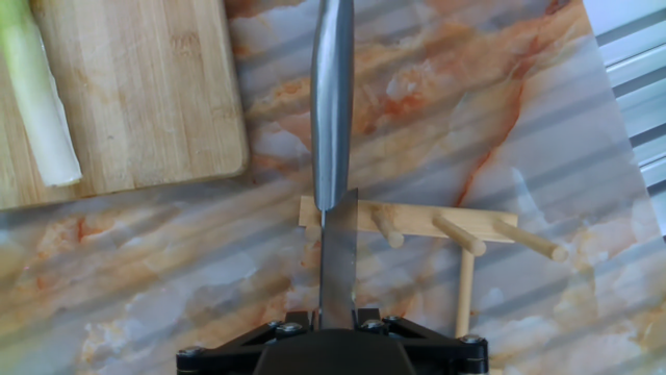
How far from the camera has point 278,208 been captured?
0.350 m

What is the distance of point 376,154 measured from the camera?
0.349 metres

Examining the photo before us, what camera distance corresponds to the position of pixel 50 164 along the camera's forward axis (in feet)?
1.012

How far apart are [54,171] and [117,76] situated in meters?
0.075

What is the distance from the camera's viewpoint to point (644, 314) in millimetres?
363

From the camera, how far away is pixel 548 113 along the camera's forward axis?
1.148 feet

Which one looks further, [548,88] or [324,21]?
[548,88]

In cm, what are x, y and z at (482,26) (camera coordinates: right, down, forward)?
(10.6, -12.2, 34.4)

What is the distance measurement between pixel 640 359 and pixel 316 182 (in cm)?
30.1

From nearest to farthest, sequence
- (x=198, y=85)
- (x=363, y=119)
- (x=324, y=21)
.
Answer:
1. (x=324, y=21)
2. (x=198, y=85)
3. (x=363, y=119)

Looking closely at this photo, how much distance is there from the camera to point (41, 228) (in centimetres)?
34.6

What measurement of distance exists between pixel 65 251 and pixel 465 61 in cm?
32.6

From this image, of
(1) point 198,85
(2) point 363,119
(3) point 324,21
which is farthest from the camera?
(2) point 363,119

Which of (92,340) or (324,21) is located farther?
(92,340)

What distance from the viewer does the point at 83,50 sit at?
0.322m

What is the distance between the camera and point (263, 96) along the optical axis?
13.54 inches

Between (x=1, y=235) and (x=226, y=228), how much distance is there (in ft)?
0.541

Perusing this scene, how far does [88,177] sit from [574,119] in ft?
1.155

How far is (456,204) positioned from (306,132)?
12.4 cm

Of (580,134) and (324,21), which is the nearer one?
(324,21)

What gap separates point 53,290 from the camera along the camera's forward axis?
13.76 inches

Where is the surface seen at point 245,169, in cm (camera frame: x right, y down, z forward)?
(-6.5, -1.8, 33.3)

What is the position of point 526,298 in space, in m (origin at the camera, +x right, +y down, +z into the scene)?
(0.144, 0.079, 0.359)
